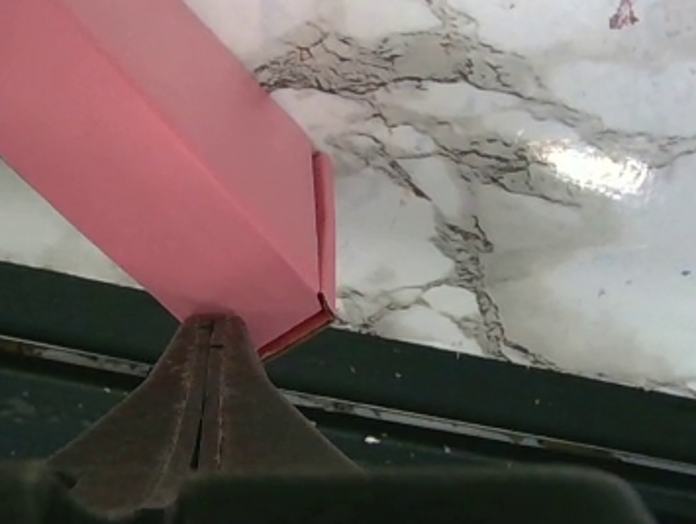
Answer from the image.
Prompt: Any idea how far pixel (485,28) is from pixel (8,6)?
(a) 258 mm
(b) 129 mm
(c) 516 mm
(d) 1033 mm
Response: (b)

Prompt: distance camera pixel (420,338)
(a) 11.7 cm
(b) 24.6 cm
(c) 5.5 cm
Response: (b)

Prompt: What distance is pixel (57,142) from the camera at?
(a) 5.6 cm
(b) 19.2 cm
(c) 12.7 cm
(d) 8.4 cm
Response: (c)

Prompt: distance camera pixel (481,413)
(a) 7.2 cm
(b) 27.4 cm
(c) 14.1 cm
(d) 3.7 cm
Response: (b)

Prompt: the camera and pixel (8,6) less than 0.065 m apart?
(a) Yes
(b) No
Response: (b)

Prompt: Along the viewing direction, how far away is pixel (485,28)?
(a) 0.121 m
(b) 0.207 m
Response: (b)

